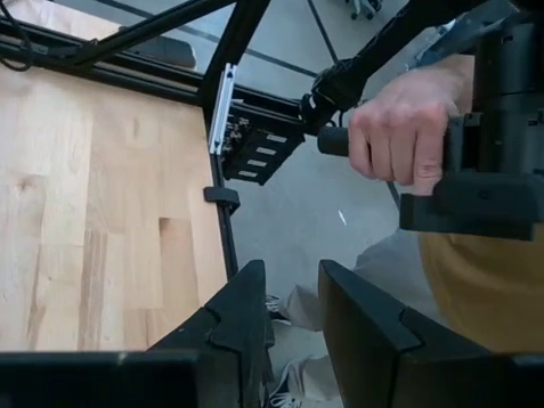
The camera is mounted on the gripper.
Which one's further back, the surface at (299,201) or the surface at (227,193)?
surface at (299,201)
Note to self: check how much farther the surface at (277,186) is from the camera than the surface at (91,295). Use mm. Just the number.
1723
Estimate the camera's range to the surface at (452,158). Use mm. Just the number.
251
Quick one: depth of the surface at (382,213) in mm? Just the number.
2505
